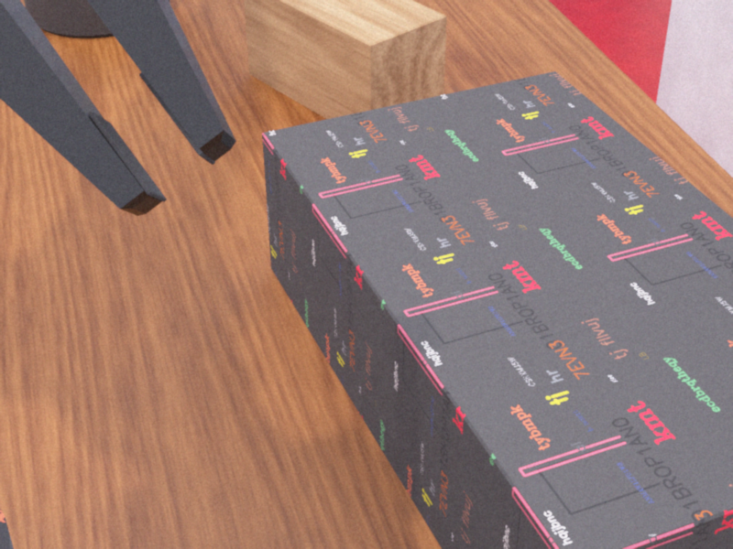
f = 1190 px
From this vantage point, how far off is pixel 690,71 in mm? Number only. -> 1018
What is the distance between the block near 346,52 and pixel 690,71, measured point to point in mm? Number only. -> 494
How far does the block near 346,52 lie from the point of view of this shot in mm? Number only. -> 621
